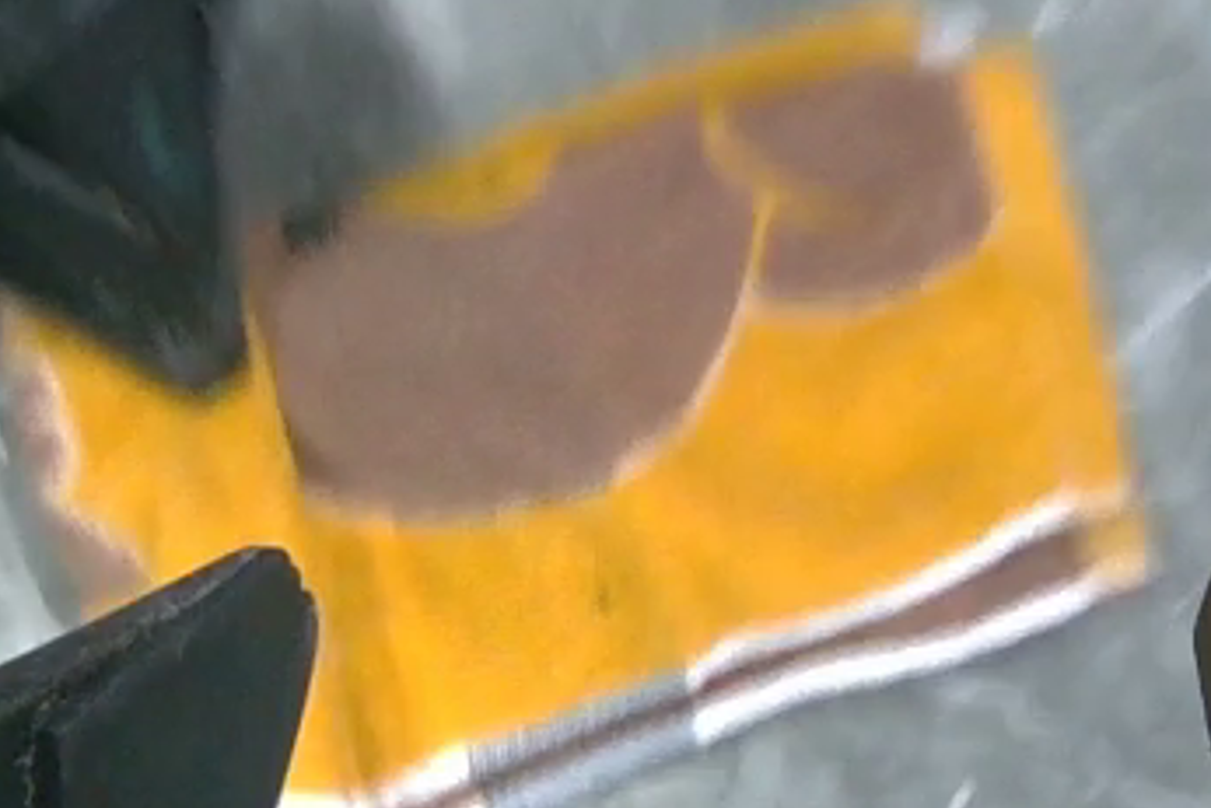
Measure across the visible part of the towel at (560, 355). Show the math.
Actual size ≈ 13.7 cm
Opposite edges: (483, 143), (705, 747)
Size in pixels = √((705 − 483)² + (747 − 143)²) = 644 px
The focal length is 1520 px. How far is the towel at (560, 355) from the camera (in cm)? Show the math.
Distance = focal length × actual size / size in pixels = 1520 × 13.7 / 644 = 32.3 cm
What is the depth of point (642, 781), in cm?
32.2
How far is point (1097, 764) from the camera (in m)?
0.356
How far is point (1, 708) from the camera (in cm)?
9.9
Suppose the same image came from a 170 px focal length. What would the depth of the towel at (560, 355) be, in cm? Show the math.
Distance = focal length × actual size / size in pixels = 170 × 13.7 / 644 = 3.6 cm
